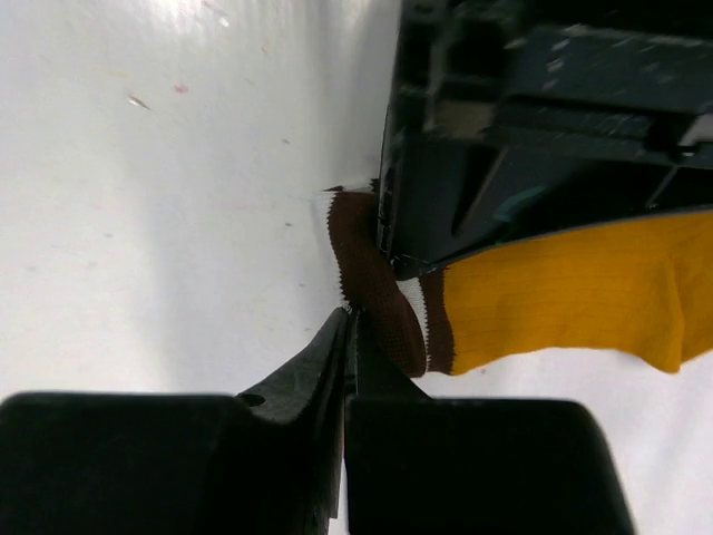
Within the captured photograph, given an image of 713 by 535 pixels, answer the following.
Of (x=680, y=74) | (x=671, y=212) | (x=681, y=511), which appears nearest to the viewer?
(x=680, y=74)

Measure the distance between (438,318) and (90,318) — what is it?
13.4 centimetres

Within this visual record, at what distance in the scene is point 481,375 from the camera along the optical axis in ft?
0.644

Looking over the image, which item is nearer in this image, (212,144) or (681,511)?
(212,144)

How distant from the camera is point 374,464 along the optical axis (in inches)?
1.21

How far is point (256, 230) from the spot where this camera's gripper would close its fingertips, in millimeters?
48

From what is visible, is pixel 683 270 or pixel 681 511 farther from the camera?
pixel 681 511

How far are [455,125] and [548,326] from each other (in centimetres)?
14.2

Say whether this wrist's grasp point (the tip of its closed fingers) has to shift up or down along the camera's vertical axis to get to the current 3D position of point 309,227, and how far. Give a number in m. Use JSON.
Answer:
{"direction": "up", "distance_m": 0.032}

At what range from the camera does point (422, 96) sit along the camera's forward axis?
0.262 ft

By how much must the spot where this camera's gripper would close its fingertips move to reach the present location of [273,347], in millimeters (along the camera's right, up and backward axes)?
(-32, -15, -30)

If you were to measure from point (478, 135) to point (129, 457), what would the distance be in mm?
61

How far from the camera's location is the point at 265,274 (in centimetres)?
16.7

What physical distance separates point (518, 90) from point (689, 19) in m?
0.024

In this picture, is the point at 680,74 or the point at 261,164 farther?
the point at 261,164

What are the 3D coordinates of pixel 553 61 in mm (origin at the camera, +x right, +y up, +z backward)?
(27, 29, -62)

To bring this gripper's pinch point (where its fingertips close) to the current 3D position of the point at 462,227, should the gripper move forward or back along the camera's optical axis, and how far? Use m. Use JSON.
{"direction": "back", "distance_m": 0.023}

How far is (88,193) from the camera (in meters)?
0.149

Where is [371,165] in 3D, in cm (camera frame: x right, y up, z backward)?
(0.2, 3.5, -15.5)

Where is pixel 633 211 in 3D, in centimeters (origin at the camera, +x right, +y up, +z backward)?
(6.4, 1.3, -10.3)

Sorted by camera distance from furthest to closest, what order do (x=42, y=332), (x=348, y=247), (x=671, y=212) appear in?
1. (x=42, y=332)
2. (x=348, y=247)
3. (x=671, y=212)

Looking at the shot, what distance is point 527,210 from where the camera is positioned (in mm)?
119

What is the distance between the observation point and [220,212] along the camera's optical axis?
0.512 ft

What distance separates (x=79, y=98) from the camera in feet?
0.451

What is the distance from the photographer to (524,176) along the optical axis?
0.107 meters

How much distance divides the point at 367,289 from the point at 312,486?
0.270 ft

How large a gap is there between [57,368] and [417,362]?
14.3cm
